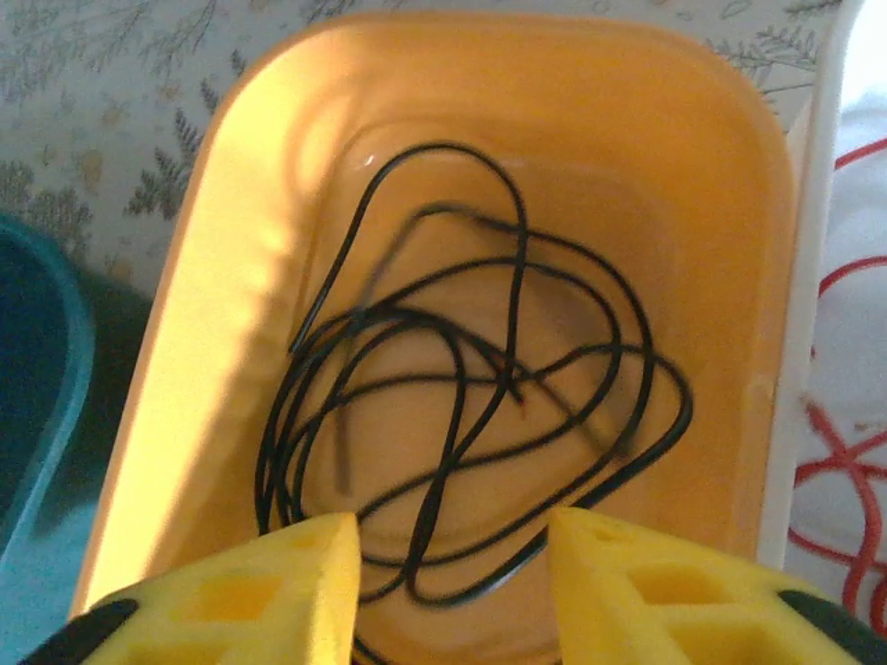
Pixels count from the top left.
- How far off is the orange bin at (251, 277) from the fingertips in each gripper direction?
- 70 mm to the left, 8 mm up, 113 mm forward
